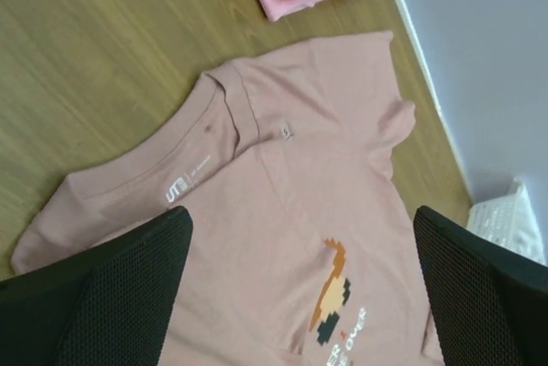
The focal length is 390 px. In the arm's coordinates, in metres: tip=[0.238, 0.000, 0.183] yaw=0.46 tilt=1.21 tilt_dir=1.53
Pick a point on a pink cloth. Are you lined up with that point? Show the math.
Pink cloth: at (281, 0)
Spot straight below the gripper: (100, 210)
Error right in the picture: about 0.151 m
Error up in the picture: about 0.199 m
Picture right, in the arm's axes = (cos(yaw), sin(yaw)) = (cos(0.46), sin(0.46)) = (0.896, 0.444)
Picture up, in the arm's axes = (-sin(yaw), cos(yaw)) = (-0.444, 0.896)
Move = error right * picture right + error up * picture up = 0.151 * (0.896, 0.444) + 0.199 * (-0.444, 0.896) = (0.047, 0.245) m
New position = tip + move = (0.238, 0.000) + (0.047, 0.245) = (0.285, 0.245) m
Distance to move = sqrt(0.047^2 + 0.245^2) = 0.249 m
Lined up (within 0.02 m)? 0.249 >= 0.02, so no
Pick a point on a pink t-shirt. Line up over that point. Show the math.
Pink t-shirt: at (301, 305)
Spot straight below the gripper: (100, 210)
Error right in the picture: about 0.203 m
Error up in the picture: about -0.103 m
Picture right, in the arm's axes = (cos(yaw), sin(yaw)) = (cos(0.46), sin(0.46)) = (0.896, 0.444)
Picture up, in the arm's axes = (-sin(yaw), cos(yaw)) = (-0.444, 0.896)
Move = error right * picture right + error up * picture up = 0.203 * (0.896, 0.444) + (-0.103) * (-0.444, 0.896) = (0.228, -0.002) m
New position = tip + move = (0.238, 0.000) + (0.228, -0.002) = (0.466, -0.002) m
Distance to move = sqrt(0.228^2 + (-0.002)^2) = 0.228 m
Lined up before the move (within 0.02 m)? 0.228 >= 0.02, so no
